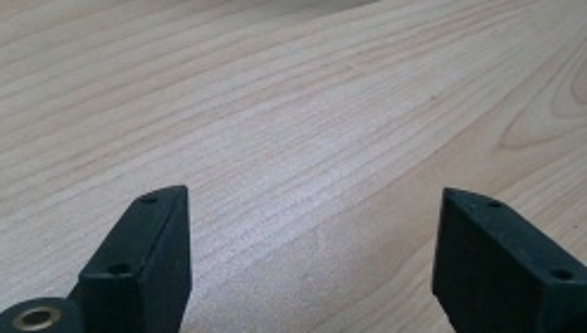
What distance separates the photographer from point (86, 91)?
15.3 cm

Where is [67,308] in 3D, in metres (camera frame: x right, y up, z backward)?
(-0.030, -0.019, -0.066)

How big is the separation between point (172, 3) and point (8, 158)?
84mm

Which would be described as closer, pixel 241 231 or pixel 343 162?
pixel 241 231

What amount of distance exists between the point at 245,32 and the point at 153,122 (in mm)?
54

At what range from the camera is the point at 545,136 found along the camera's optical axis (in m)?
0.178

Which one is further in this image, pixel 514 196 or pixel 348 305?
pixel 514 196

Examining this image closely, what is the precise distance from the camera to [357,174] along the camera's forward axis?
0.498ft

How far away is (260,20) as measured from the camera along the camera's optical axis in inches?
7.47

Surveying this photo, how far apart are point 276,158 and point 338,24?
0.235ft

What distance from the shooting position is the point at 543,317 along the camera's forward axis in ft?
0.230

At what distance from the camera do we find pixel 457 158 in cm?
16.4

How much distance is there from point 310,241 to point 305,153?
30 mm

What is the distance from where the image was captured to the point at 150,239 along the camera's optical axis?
0.078 m

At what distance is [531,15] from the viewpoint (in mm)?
226

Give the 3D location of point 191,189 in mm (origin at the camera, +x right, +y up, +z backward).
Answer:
(-28, -6, -138)

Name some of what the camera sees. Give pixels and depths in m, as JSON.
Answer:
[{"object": "bare light wooden tabletop", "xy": [260, 115], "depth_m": 0.160}]
